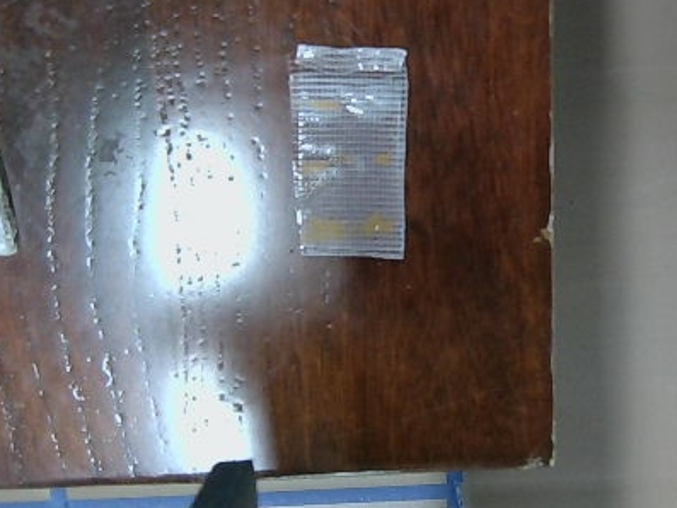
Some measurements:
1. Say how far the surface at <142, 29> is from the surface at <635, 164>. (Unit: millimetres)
292 millimetres.
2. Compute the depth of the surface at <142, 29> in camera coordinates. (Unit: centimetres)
23.0 centimetres.
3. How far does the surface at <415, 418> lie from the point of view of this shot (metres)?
0.248 metres.
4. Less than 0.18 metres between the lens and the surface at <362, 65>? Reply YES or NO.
NO.
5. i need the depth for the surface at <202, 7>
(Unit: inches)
8.9 inches.
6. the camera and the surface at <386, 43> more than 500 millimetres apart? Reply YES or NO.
NO.
